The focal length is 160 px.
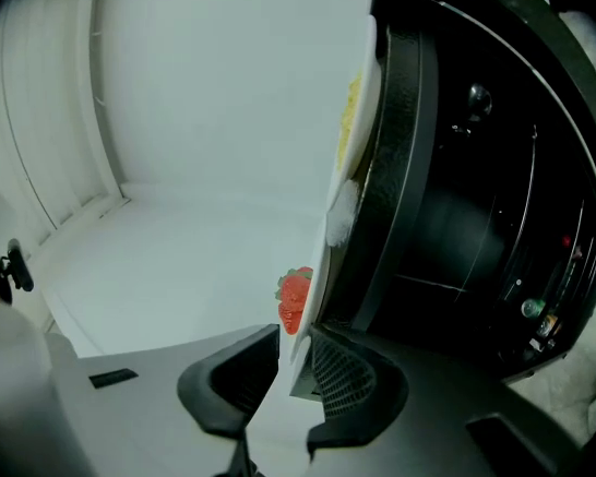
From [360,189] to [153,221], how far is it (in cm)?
130.0

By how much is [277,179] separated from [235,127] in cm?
31.5

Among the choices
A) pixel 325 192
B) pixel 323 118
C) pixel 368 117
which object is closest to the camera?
pixel 368 117

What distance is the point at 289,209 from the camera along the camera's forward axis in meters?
0.85

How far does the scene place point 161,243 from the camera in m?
0.77

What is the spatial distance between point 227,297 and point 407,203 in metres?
0.70

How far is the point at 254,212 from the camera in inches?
35.86

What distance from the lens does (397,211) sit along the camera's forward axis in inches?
3.76

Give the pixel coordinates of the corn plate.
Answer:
(355, 109)

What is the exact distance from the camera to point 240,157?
2.404 ft

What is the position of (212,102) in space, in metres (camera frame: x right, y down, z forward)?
(-0.386, -0.623, 0.578)

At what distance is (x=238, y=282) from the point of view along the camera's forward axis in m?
0.69

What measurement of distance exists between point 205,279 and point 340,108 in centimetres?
89.8

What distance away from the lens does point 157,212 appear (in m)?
0.97

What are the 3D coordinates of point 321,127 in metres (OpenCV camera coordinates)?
(0.094, -0.445, 0.588)

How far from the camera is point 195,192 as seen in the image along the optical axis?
35.81 inches

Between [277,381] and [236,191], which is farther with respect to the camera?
[236,191]

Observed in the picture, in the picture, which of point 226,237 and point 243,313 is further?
point 226,237
